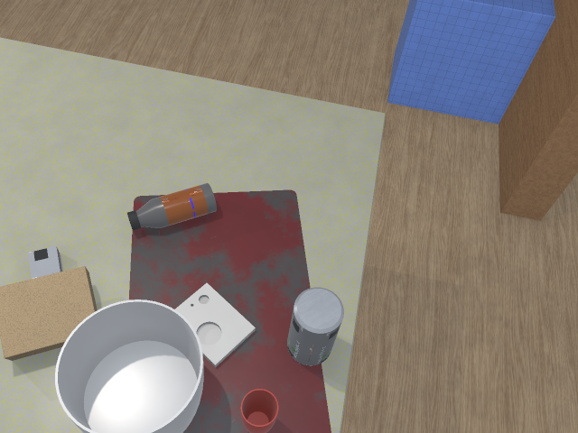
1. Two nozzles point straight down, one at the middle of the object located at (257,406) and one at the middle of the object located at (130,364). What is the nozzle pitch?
Roughly 0.16 meters
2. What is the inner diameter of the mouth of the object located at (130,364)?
Roughly 0.17 meters
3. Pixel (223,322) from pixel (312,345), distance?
Roughly 0.15 meters
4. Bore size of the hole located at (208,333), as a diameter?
Roughly 0.04 meters
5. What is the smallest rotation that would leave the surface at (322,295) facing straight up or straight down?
Roughly 1 deg
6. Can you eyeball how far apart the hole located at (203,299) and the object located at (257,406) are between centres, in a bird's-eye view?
Roughly 0.20 meters
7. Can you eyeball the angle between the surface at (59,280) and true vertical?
Roughly 73 deg
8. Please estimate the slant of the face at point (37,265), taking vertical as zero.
Roughly 90 deg
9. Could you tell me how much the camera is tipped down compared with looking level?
Roughly 55 deg
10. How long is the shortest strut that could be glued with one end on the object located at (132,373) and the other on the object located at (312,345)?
Roughly 0.12 meters
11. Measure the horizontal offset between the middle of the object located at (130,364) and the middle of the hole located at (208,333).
Roughly 0.12 meters
